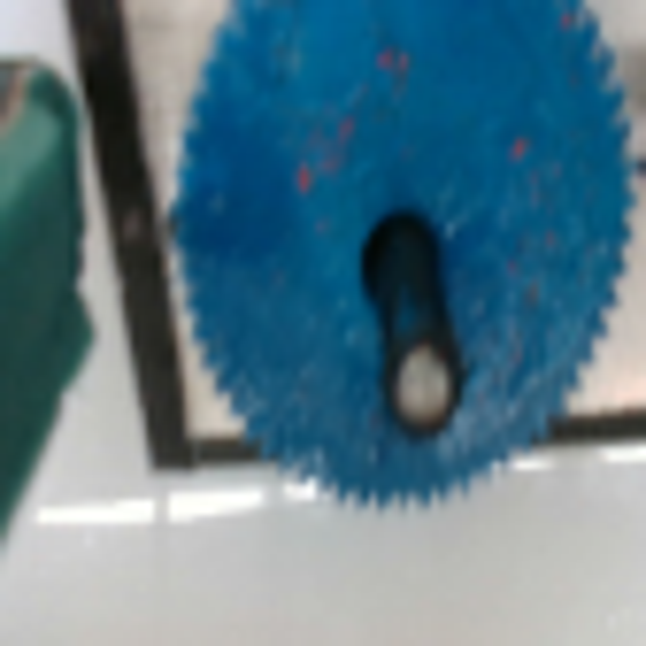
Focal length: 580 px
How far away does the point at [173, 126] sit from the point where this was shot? 26.3 cm.
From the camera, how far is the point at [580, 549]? 32.9 cm.
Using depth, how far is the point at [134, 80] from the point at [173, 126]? 2.9 cm.
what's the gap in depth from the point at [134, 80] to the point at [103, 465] 6.8 cm.
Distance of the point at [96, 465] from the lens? 32.2 cm.
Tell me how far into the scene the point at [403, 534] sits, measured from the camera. 32.5 cm.
